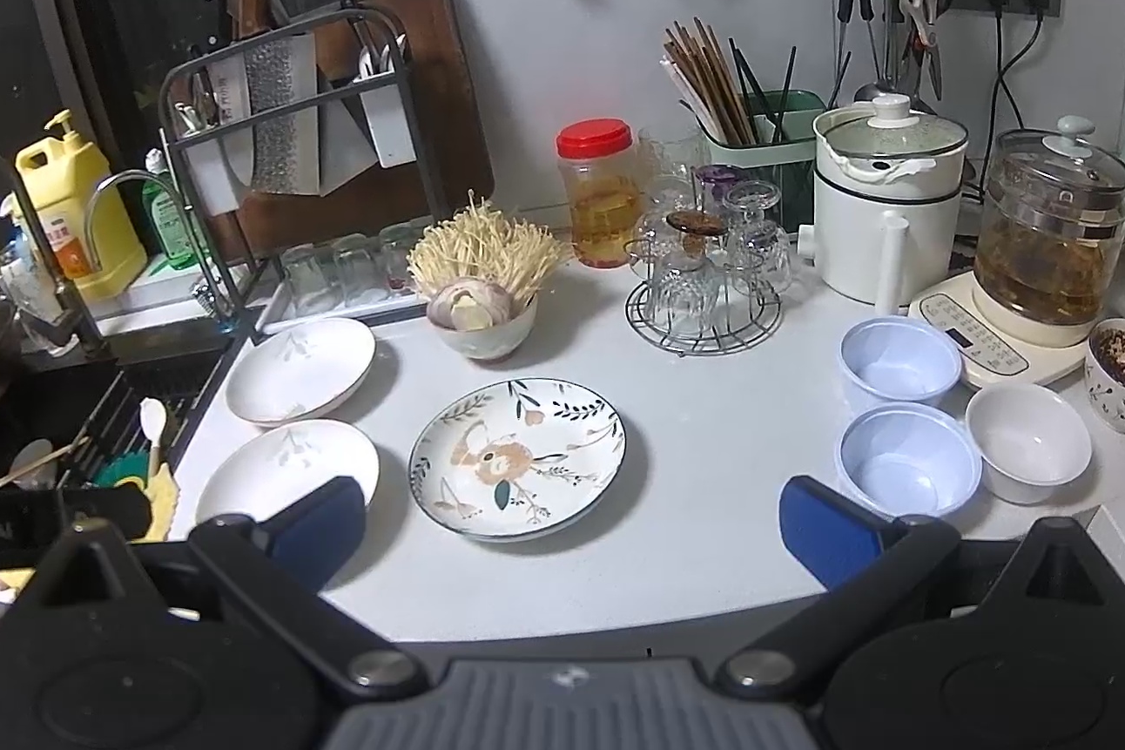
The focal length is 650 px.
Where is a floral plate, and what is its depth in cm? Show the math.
Position in the image: (517, 458)
Opposite edges: (414, 496), (621, 422)
Span in the image = √((621 - 414)² + (496 - 422)²) = 220 px
Actual span ≈ 18.3 cm
Distance from the camera = focal length · actual span / span in the image = 650 · 18.3 / 220 = 54.1 cm
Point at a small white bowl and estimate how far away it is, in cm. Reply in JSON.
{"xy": [1030, 439], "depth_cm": 44.7}
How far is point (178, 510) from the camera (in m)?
0.55
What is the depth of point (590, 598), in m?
0.43
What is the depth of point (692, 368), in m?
0.62
